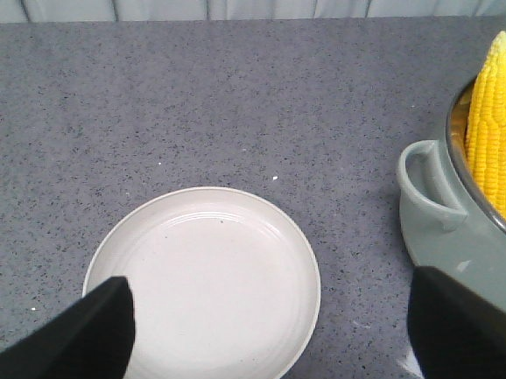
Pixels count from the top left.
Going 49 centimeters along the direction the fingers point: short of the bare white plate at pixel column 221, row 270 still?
No.
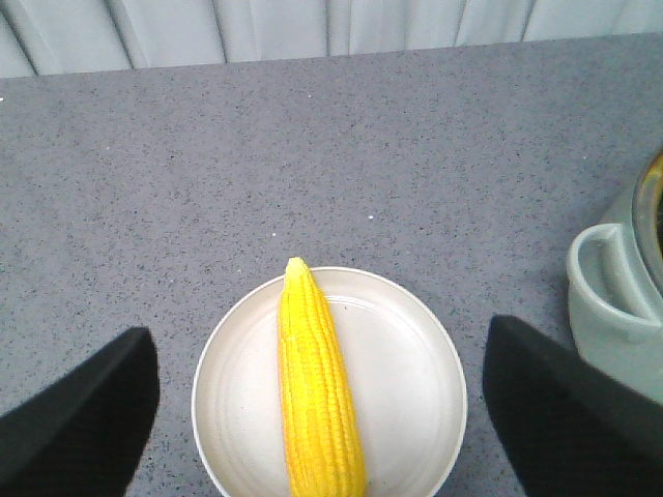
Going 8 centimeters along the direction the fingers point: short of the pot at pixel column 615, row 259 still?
Yes.
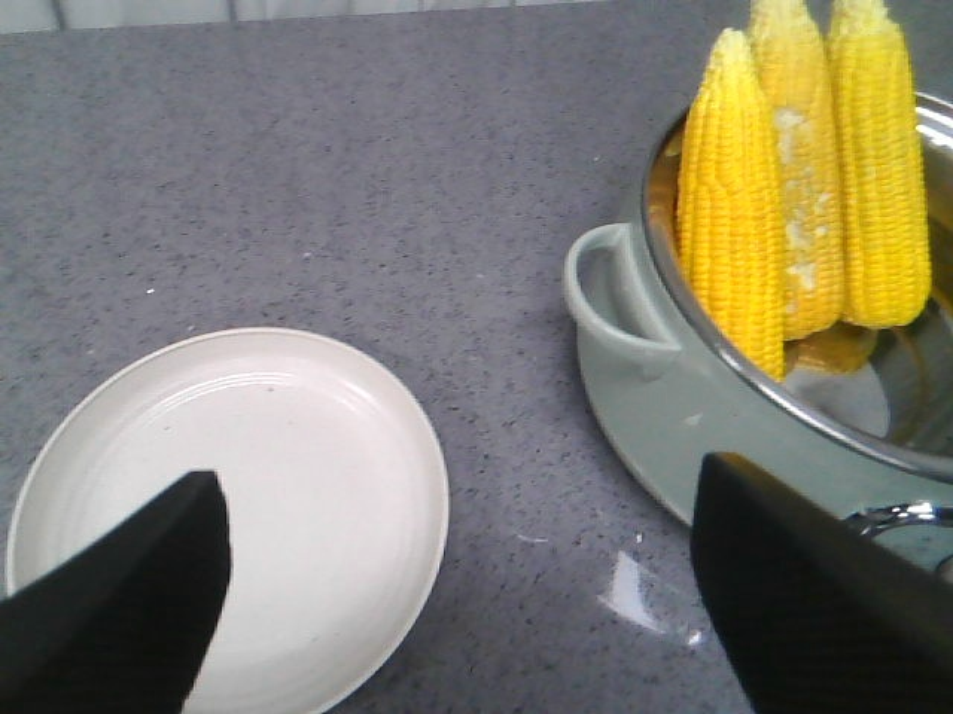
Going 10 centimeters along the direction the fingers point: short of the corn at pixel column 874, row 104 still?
Yes.
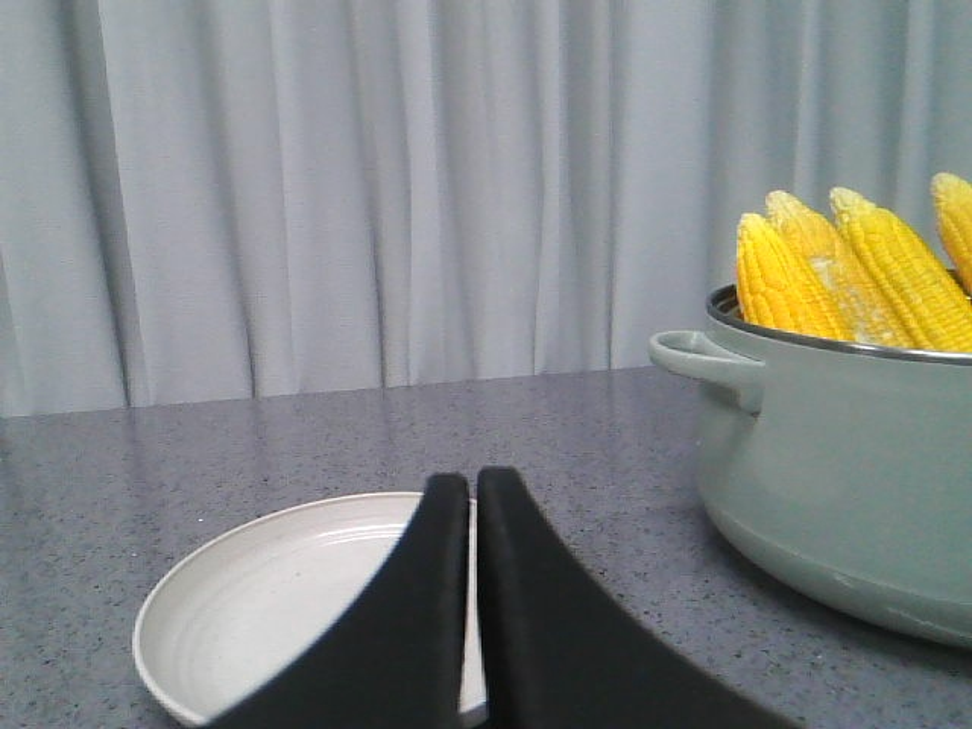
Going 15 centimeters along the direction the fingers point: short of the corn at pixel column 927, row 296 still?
Yes.
